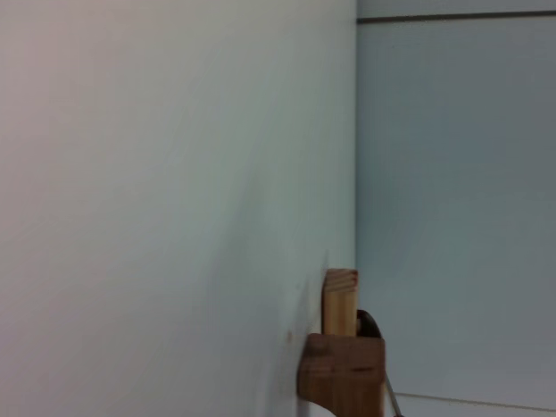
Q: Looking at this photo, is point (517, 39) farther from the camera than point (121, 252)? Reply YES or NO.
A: YES
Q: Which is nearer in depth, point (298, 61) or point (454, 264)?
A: point (298, 61)
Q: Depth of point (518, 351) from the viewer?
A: around 52.3 centimetres
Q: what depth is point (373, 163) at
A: around 47.0 centimetres
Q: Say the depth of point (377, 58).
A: around 42.7 centimetres
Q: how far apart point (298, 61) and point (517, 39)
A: around 28.9 centimetres
